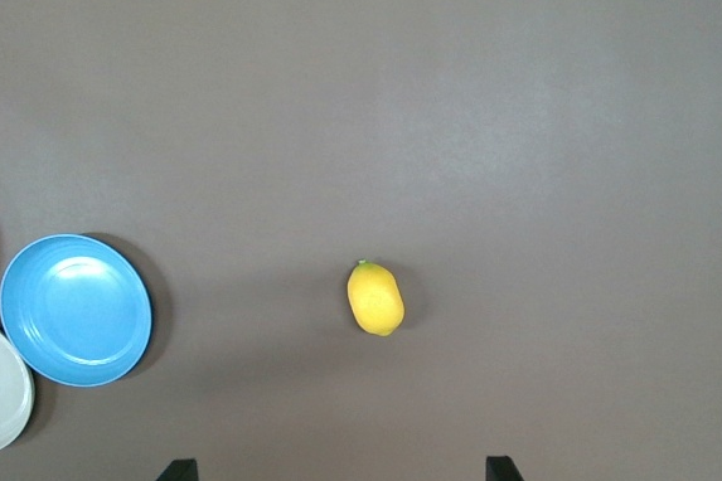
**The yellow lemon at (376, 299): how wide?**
0.06 m.

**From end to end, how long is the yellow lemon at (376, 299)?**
0.09 m.

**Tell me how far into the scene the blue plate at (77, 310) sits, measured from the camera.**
0.62 m.

